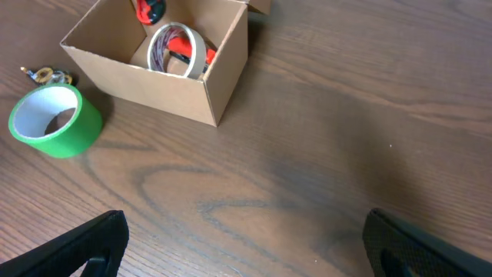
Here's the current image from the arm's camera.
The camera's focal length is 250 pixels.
In the camera view, which side of the green tape roll, right or left, faces toward the gripper? right
If I poke the box near 106,41 on its right side, will it slide toward the centre of the photo? no
If the box near 106,41 were shoved to the left across the picture, would it head toward the edge or the middle? the edge
